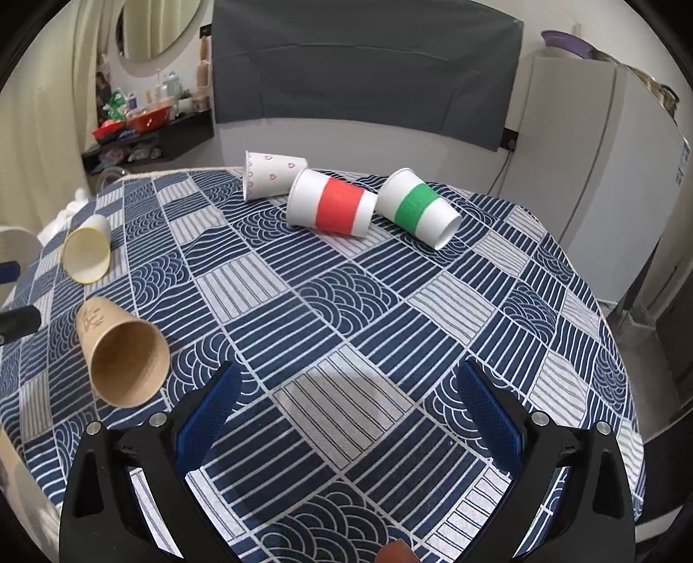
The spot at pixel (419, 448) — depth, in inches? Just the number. 6.1
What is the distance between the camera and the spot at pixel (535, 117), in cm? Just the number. 61.1
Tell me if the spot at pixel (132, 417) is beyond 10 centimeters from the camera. yep
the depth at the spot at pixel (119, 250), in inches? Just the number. 10.6
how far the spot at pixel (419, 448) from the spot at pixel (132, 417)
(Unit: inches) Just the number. 8.5
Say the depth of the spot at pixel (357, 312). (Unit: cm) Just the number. 23.5
